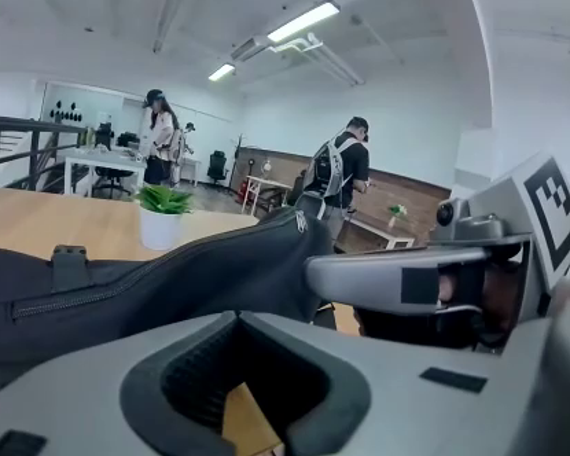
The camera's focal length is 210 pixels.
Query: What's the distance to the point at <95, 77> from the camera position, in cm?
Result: 285.2
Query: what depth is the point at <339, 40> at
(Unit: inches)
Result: 93.9
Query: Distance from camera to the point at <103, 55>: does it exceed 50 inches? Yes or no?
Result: yes
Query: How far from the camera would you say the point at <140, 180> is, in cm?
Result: 161.7
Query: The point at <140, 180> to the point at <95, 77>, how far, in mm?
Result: 4515
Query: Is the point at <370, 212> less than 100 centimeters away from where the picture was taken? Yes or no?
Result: no
